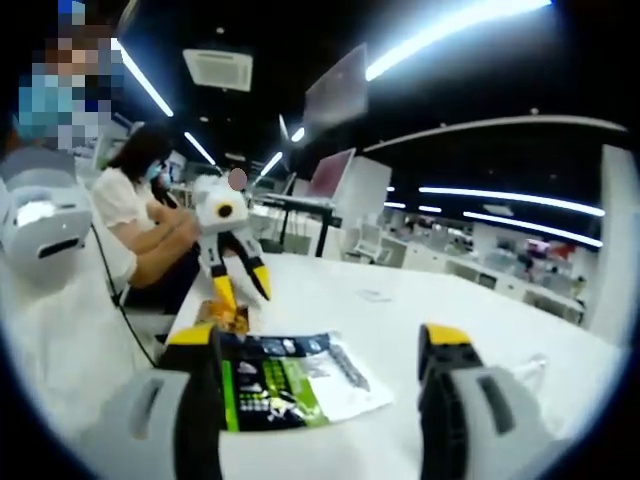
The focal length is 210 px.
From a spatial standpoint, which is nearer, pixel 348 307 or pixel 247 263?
pixel 247 263

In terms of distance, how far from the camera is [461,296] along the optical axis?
1.788 feet

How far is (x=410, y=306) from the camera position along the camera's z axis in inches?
15.56

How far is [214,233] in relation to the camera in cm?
29.4

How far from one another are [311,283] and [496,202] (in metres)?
5.586

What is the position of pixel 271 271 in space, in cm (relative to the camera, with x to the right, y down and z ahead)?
(-10.1, 7.4, 44.0)

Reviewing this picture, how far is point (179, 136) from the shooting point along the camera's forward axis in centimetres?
426.8

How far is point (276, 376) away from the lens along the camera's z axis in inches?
5.73

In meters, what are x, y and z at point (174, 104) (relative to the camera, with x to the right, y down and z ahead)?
(-2.816, -2.597, 2.736)

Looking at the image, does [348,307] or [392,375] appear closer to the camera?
[392,375]

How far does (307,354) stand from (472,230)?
17.762ft

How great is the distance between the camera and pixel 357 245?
10.834 ft

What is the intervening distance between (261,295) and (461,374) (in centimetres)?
26.5

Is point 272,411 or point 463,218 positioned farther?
point 463,218

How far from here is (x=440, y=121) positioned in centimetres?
244.8

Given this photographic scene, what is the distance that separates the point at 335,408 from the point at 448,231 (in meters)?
5.163

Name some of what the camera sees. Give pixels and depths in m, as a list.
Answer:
- green pouch [285, 385]: 0.138 m

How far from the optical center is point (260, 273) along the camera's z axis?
282 mm
